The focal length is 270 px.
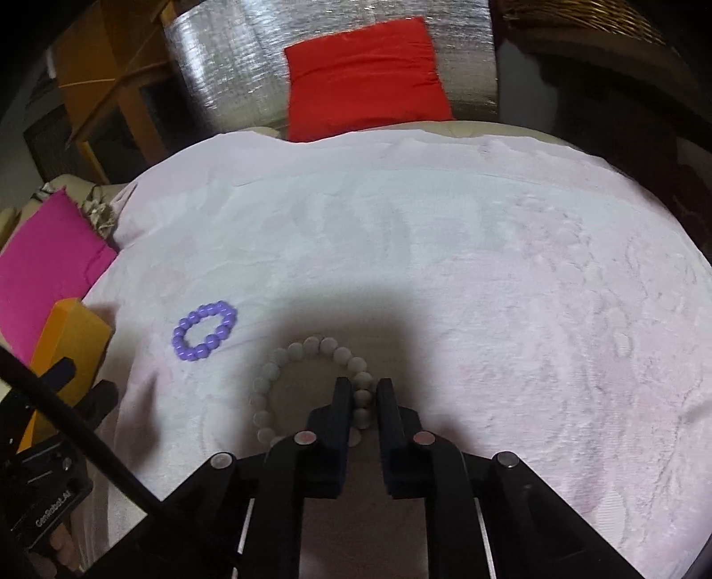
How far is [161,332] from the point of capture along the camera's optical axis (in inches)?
7.63

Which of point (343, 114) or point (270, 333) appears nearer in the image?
point (270, 333)

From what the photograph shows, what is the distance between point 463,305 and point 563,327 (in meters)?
0.07

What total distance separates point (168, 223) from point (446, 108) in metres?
0.65

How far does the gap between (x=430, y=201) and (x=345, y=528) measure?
0.24m

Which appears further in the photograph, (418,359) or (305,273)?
(305,273)

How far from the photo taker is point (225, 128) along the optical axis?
0.72 metres

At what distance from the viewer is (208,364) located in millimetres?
157

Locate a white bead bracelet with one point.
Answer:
(312, 352)

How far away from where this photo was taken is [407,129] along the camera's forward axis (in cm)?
43.0

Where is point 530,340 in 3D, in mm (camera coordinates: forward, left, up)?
(131, -95, -15)

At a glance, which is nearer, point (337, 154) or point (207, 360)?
point (207, 360)

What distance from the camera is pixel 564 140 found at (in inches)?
13.32

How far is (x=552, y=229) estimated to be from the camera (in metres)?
0.17

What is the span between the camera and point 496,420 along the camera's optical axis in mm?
112

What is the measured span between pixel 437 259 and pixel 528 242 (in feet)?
0.25

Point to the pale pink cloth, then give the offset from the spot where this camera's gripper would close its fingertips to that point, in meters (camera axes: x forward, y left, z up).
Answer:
(490, 267), offset (0.034, -0.083, 0.067)

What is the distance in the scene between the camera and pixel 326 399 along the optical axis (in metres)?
0.13

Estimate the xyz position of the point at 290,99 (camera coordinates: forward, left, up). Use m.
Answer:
(0.536, 0.183, 0.563)
